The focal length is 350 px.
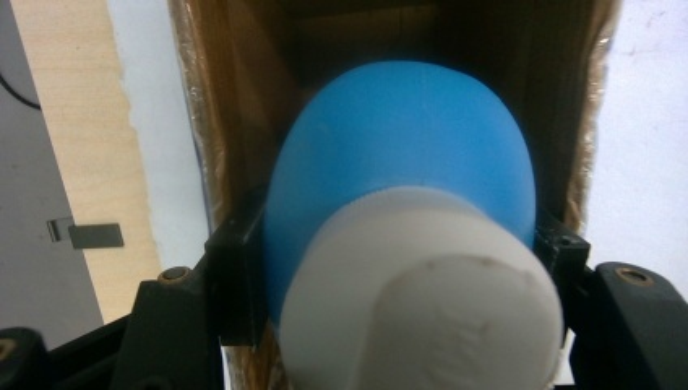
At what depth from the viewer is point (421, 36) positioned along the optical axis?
230 millimetres

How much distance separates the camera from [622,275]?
7.3cm

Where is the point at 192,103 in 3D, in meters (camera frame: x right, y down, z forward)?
(-0.036, -0.022, 0.082)

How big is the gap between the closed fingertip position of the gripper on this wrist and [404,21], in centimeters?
16.9

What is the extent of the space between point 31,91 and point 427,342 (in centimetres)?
120.1

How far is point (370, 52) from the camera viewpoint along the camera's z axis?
23.4 cm

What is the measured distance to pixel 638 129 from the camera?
238 mm

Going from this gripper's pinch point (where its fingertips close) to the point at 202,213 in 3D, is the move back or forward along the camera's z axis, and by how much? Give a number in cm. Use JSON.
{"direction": "forward", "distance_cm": 16.1}

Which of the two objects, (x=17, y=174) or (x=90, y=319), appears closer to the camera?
(x=17, y=174)

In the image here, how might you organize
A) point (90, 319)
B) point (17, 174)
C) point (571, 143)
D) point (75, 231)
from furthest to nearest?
1. point (90, 319)
2. point (17, 174)
3. point (75, 231)
4. point (571, 143)

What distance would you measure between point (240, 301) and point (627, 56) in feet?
0.913

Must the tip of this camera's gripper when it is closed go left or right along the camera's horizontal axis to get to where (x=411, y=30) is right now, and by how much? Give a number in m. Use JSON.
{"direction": "right", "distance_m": 0.034}

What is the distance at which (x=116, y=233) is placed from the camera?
0.969 feet

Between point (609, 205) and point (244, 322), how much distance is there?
0.275 meters

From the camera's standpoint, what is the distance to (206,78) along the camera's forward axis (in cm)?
8.4

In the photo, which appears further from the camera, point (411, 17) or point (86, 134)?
point (86, 134)

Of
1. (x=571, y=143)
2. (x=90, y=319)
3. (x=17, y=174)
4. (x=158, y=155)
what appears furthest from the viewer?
(x=90, y=319)

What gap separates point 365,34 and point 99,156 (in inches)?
8.95

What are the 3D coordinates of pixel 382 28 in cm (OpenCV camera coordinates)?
(2.5, -10.9, 23.0)

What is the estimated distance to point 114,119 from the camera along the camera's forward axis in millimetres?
270

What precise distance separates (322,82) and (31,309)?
1.330 meters

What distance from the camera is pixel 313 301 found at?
61mm

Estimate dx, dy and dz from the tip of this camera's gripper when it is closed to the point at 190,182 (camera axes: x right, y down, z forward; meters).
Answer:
(-0.127, -0.017, 0.155)

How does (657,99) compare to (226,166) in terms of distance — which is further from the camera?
(657,99)

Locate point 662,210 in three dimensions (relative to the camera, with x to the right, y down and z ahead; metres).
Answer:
(0.229, 0.011, 0.251)

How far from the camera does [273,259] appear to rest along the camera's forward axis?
3.30 inches

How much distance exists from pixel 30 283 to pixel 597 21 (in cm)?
142.1
